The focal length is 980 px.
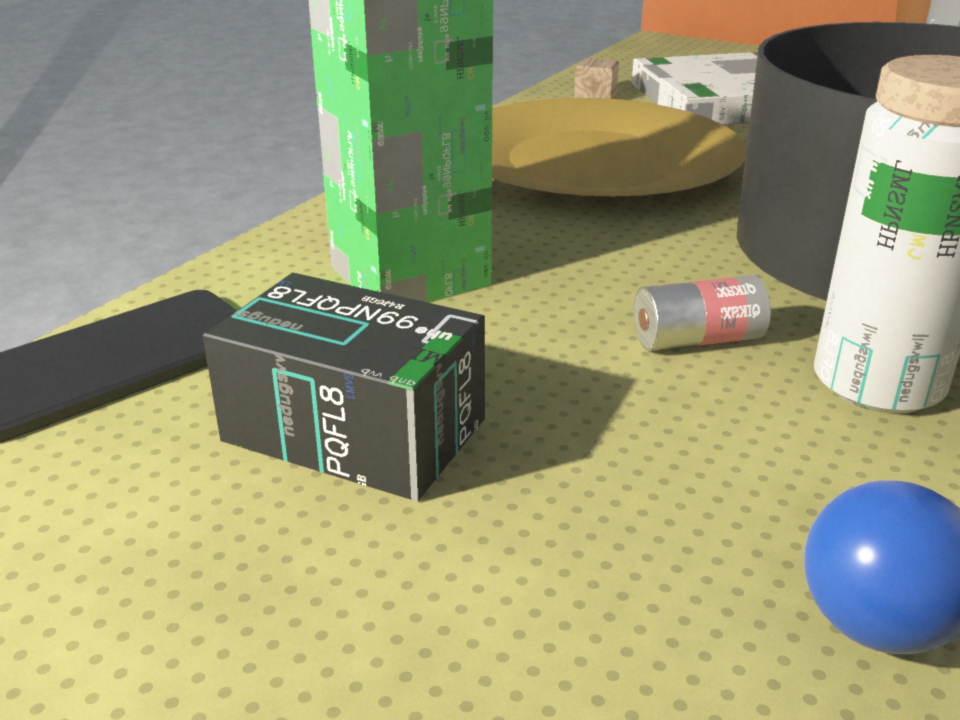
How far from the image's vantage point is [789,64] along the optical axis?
0.63 metres

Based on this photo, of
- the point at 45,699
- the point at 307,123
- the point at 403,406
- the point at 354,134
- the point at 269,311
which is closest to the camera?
the point at 45,699

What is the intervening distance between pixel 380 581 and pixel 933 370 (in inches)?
10.34

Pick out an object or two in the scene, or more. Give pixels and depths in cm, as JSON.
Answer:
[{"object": "ball", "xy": [888, 566], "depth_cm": 30.2}, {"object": "box", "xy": [349, 382], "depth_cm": 38.3}]

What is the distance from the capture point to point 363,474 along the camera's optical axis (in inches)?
15.92

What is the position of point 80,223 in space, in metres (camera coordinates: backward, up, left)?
(-2.524, 0.352, 1.030)

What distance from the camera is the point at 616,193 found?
646mm

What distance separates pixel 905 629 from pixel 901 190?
18.5 centimetres

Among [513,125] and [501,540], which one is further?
[513,125]

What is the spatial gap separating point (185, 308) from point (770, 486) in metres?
0.31

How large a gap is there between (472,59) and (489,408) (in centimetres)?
17.8

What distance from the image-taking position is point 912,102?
0.39 meters

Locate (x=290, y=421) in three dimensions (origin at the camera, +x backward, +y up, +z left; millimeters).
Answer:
(-408, -26, 79)

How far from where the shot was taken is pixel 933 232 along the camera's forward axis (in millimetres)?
402

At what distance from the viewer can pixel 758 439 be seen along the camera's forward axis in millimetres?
437

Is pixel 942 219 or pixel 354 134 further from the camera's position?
pixel 354 134

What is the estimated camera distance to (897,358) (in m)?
0.43

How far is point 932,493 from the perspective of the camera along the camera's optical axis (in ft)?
1.04
